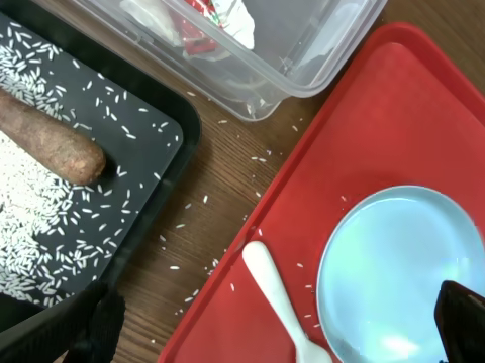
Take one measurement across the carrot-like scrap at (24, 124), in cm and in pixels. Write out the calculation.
True size ≈ 2.6 cm
Edge pixels: (13, 142), (35, 108)
Size in pixels = √((35 - 13)² + (142 - 108)²) = 40 px
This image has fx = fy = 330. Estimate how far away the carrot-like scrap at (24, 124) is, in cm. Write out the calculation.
Distance = focal length × true size / size in pixels = 330 × 2.6 / 40 = 21.4 cm
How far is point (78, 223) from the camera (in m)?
0.238
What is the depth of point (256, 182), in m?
0.283
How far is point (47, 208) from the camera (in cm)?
23.2
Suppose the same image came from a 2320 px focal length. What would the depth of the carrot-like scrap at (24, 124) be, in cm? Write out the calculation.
Distance = focal length × true size / size in pixels = 2320 × 2.6 / 40 = 150.8 cm
